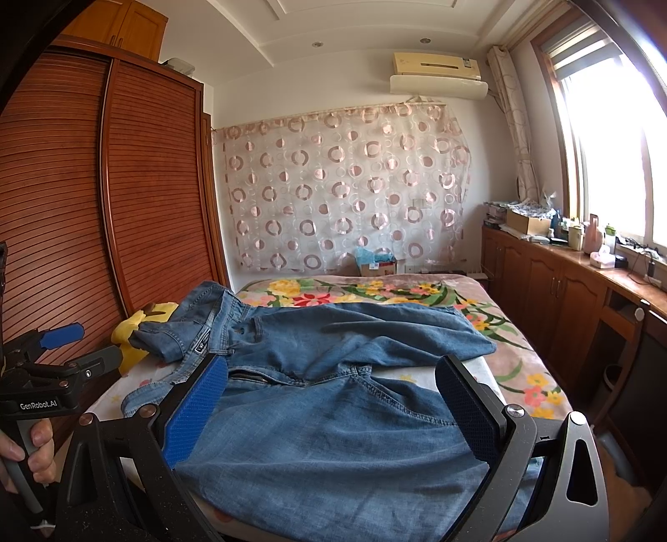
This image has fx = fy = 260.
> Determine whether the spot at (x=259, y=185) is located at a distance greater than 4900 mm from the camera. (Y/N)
N
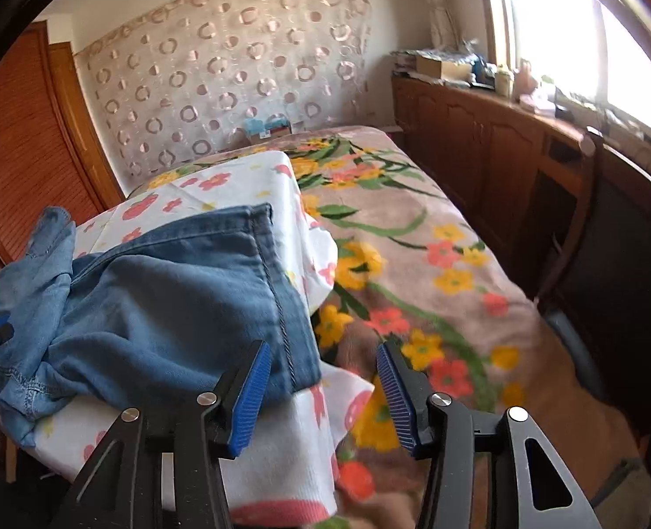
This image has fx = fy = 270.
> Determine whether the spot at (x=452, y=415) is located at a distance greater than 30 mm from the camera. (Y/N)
Y
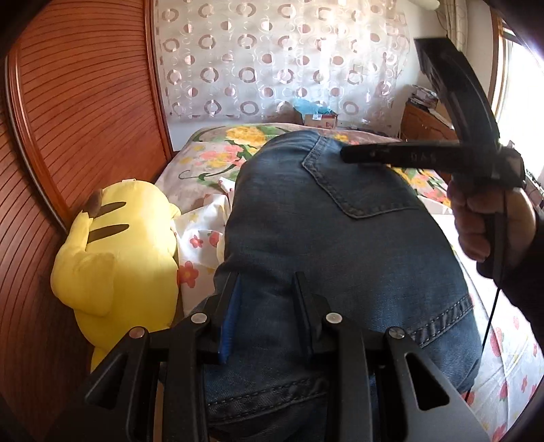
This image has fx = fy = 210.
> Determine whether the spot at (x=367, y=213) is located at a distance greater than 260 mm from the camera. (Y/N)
N
